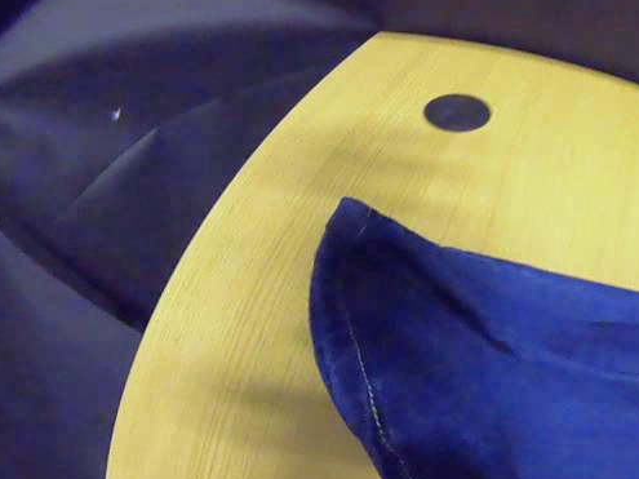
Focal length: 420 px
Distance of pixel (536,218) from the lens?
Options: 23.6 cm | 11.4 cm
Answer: 23.6 cm
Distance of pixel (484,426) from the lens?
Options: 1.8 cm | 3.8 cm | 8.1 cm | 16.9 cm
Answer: 16.9 cm
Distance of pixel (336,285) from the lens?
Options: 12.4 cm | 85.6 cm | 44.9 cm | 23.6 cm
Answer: 23.6 cm
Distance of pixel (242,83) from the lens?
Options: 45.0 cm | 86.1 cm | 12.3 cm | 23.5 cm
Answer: 45.0 cm
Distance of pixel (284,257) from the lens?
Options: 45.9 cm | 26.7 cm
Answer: 26.7 cm
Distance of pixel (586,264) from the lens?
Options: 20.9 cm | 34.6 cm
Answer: 20.9 cm
